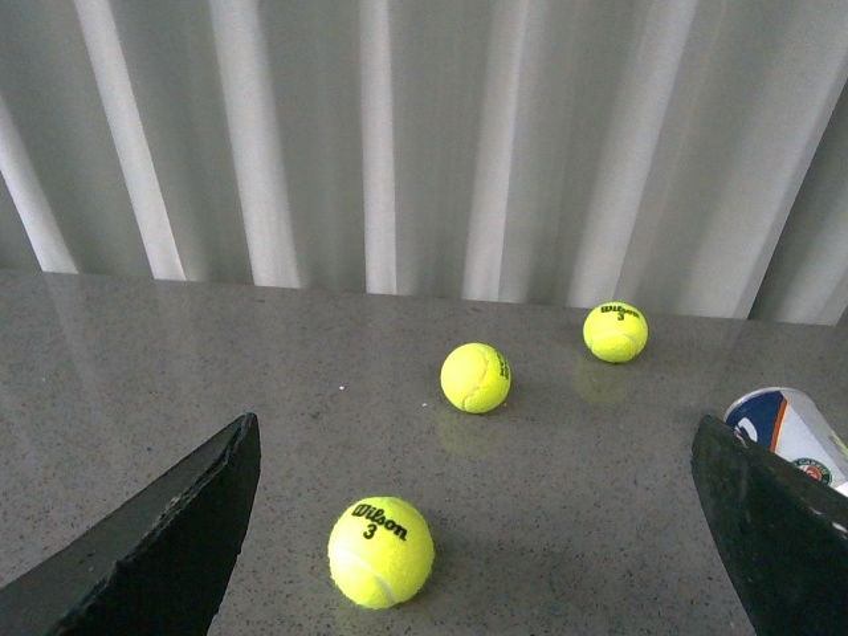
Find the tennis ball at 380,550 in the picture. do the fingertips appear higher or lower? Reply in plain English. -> The fingertips are higher in the picture.
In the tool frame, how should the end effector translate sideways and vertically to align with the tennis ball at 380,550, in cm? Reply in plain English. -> The gripper should go 3.5 cm to the left and 20.9 cm down.
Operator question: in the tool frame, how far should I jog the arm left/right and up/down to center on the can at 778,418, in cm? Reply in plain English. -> In the gripper's own frame, pointing the fingers straight at the can at 778,418 calls for a shift of 24.0 cm to the right and 17.0 cm down.
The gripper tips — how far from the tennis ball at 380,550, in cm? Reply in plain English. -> 25.0 cm from the fingertips.
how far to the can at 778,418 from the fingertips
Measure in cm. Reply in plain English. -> Around 36.0 cm, I'd say.
